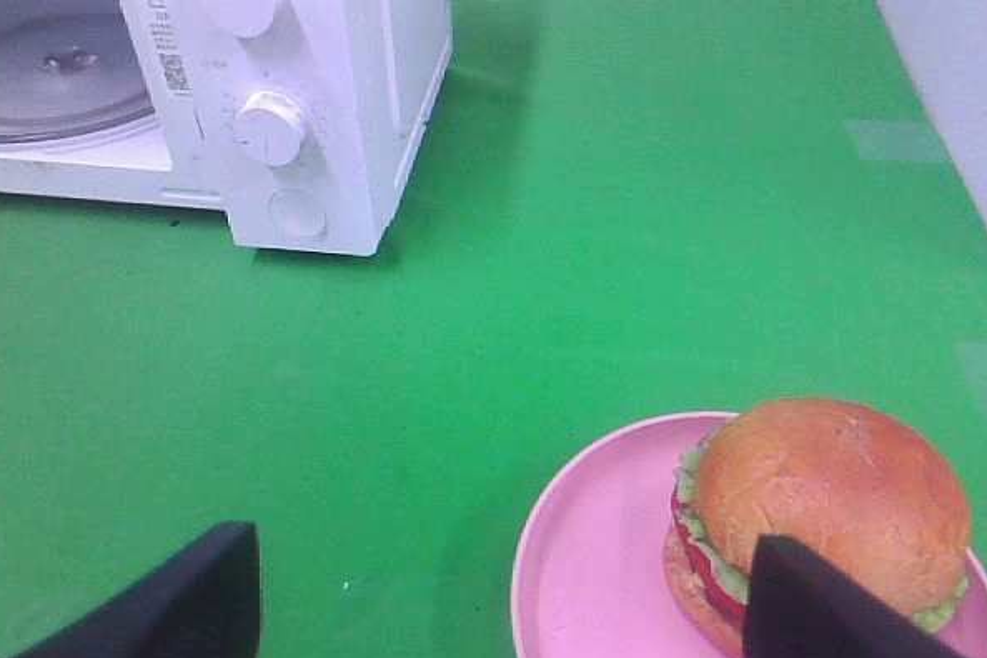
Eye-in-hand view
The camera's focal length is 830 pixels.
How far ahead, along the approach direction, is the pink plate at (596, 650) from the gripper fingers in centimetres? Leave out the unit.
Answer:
20.8
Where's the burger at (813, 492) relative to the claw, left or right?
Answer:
right
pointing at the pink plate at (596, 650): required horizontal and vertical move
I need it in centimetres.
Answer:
4.2 right / 18.3 down
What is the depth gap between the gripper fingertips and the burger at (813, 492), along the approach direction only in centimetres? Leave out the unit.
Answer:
18.8
